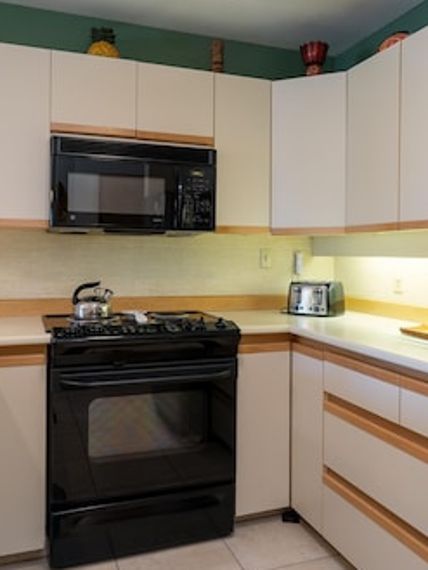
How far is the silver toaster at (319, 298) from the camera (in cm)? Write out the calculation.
Endpoints: (287, 297), (344, 299)
Actual span ≈ 30.0 cm
Span in the image = sqrt((344 - 287)^2 + (299 - 297)^2) = 57 px
Focal length ≈ 520 px
Distance = focal length * actual span / span in the image = 520 * 30.0 / 57 = 273.7 cm
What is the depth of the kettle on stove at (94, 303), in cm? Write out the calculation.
Endpoints: (71, 300), (111, 300)
Actual span ≈ 18.2 cm
Span in the image = 111 - 71 = 40 px
Distance = focal length * actual span / span in the image = 520 * 18.2 / 40 = 236.6 cm
